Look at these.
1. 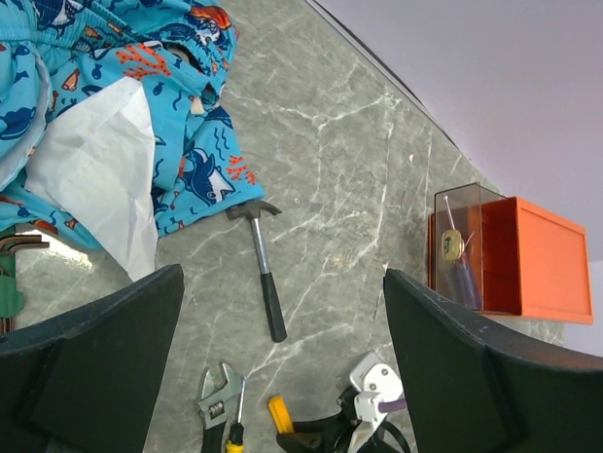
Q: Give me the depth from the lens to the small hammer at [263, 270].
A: 17.3 inches.
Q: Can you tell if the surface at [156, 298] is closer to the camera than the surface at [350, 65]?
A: Yep.
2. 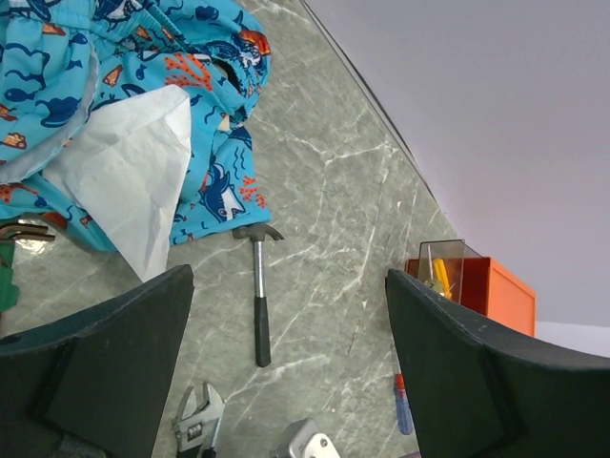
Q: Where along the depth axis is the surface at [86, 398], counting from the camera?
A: 3.1 inches.
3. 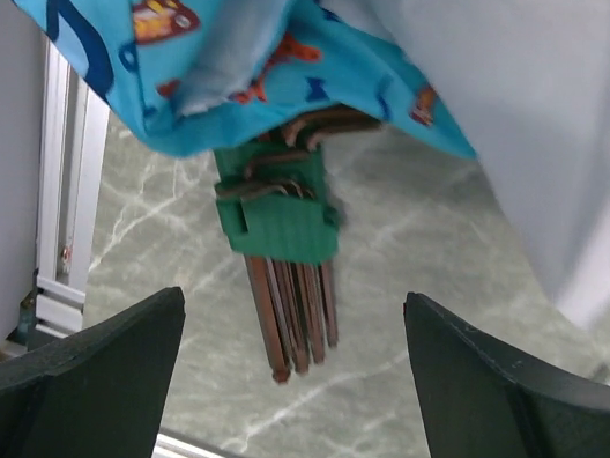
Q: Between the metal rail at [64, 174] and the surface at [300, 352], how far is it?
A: 6.2 inches.
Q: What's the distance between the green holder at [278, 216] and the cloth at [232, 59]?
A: 3.3 inches.
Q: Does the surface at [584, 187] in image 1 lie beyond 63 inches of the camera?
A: Nope.
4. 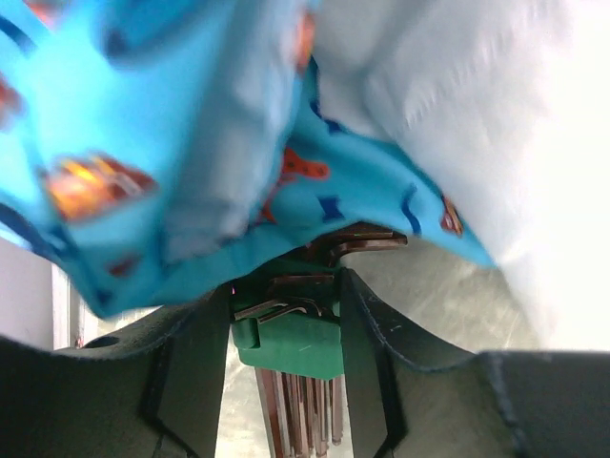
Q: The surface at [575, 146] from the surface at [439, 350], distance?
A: 1.9 inches.
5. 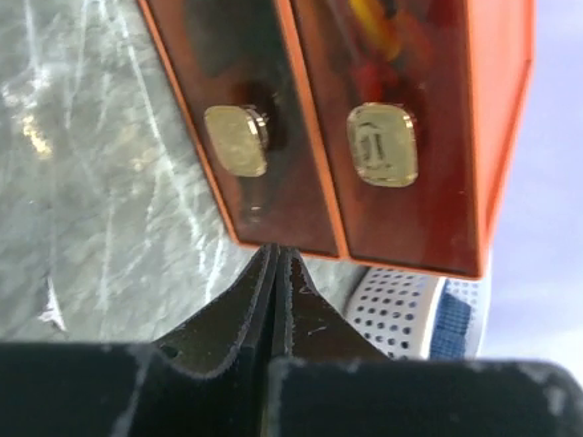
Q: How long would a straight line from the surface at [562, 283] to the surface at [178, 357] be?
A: 31.3 inches.
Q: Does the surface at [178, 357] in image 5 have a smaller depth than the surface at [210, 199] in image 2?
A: Yep.
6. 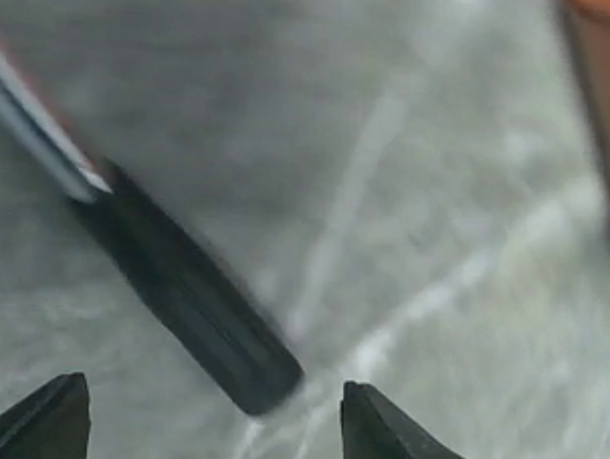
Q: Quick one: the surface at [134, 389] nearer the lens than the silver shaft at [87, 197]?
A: Nope.
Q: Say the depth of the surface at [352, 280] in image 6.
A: 8.0 inches.
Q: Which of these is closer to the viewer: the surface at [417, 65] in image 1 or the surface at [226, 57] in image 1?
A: The surface at [226, 57] in image 1.
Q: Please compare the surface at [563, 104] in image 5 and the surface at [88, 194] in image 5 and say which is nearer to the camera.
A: The surface at [88, 194] in image 5.
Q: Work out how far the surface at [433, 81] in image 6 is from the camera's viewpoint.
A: 7.3 inches.
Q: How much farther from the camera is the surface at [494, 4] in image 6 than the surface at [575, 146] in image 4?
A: 4.3 inches.
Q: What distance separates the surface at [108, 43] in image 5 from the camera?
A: 8.9 inches.
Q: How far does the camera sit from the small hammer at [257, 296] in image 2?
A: 17.1 inches.
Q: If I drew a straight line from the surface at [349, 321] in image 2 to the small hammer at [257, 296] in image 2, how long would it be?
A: 7.1 inches.
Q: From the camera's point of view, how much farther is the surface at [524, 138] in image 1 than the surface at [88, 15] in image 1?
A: 14.6 inches.
